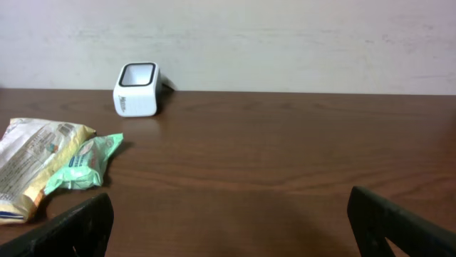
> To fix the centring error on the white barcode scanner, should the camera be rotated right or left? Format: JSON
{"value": "left"}
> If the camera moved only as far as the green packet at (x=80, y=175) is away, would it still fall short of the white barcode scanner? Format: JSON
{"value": "yes"}
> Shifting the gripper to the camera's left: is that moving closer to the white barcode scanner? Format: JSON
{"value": "yes"}
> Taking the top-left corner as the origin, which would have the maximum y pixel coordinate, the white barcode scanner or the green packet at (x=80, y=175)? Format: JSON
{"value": "the green packet"}
